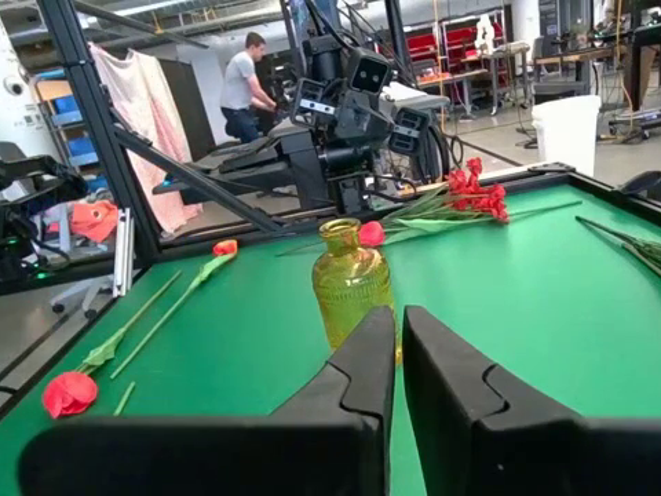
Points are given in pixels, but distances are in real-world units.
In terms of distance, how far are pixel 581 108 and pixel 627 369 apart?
3.500 metres

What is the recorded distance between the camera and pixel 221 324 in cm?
52.6

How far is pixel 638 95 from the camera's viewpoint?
177.21 inches

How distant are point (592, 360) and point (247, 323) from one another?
0.350 m

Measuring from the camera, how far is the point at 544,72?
5.177 metres

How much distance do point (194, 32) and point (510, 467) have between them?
5607 millimetres

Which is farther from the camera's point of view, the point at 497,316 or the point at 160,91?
the point at 160,91

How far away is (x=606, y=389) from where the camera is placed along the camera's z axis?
0.981 feet

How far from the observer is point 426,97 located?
3.941ft

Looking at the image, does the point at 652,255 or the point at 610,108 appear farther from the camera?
the point at 610,108

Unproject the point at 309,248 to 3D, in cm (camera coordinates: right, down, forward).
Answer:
(-3.2, 0.1, 70.3)

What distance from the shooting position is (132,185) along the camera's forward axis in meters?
0.749

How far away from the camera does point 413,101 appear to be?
3.789 ft

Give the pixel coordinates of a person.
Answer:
(240, 83)

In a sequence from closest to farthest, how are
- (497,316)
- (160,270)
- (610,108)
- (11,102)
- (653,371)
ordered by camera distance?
(653,371), (497,316), (160,270), (11,102), (610,108)

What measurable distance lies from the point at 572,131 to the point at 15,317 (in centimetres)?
409.9

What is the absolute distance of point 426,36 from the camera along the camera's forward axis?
5.366 m

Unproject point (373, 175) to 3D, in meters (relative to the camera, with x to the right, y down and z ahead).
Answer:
(0.082, -0.135, 0.832)
